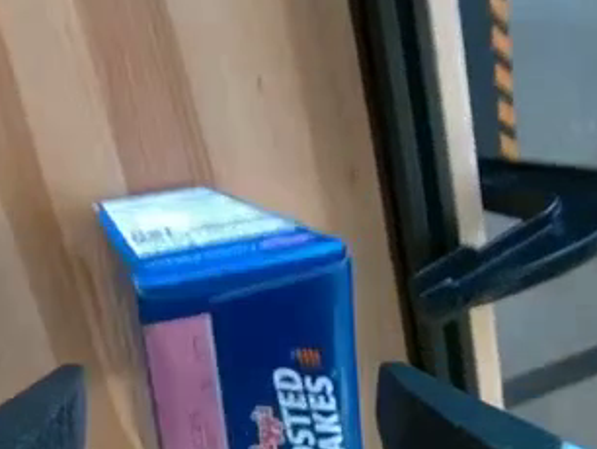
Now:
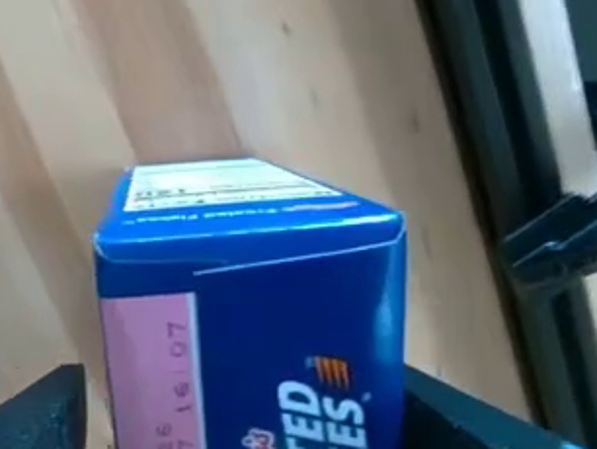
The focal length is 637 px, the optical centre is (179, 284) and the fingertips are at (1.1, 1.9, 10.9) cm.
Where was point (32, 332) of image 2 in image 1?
[11, 320]
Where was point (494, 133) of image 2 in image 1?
[414, 192]
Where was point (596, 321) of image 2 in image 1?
[474, 341]
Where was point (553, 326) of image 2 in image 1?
[443, 343]
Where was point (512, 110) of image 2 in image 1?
[428, 176]
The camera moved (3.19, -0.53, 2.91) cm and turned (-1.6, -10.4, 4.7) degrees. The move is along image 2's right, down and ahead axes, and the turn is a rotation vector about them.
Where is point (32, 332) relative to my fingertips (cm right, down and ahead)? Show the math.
Match in image 1: (11, 320)
Lens distortion: small
Without the rotation = (11, 320) rotated by (1.6, 10.4, -4.7) degrees = (133, 310)
Shift in x = 133 - 32 = 101 px
Pixels from centre = 133 - 179 = -46 px
Depth = (focal length · move right - pixels from centre · move ahead) / shift = (637 · 3.19 - (-46) · 2.91) / 101 = (2032.03 - (-133.86)) / 101 = 2165.89 / 101 = 21.4 cm
Right of the camera = (x - centre x) · depth / focal length = (32 - 179) · 21.4 / 637 = -4.9 cm
Down from the camera = (y - centre y) · depth / focal length = (332 - 284) · 21.4 / 637 = 1.6 cm
Offset = (right, down, depth) - fingertips = (-4.9, 1.6, 21.4) - (1.1, 1.9, 10.9) = (-6.0, -0.3, 10.5) cm
If I closed now, would that point be between the fingertips? no
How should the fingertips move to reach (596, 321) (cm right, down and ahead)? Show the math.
Match in image 1: (474, 341)
Lens distortion: small
Without the rotation = (474, 341) rotated by (1.6, 10.4, -4.7) degrees = (632, 296)
Shift in x = 632 - 596 = 36 px
Pixels from centre = 632 - 179 = 453 px
Depth = (focal length · move right - pixels from centre · move ahead) / shift = (637 · 3.19 - 453 · 2.91) / 36 = (2032.03 - 1318.23) / 36 = 713.8 / 36 = 19.8 cm
Right of the camera = (x - centre x) · depth / focal length = (596 - 179) · 19.8 / 637 = 13.0 cm
Down from the camera = (y - centre y) · depth / focal length = (321 - 284) · 19.8 / 637 = 1.2 cm
Offset = (right, down, depth) - fingertips = (13.0, 1.2, 19.8) - (1.1, 1.9, 10.9) = (11.9, -0.7, 8.9) cm
If I closed now, would that point be between the fingertips? no
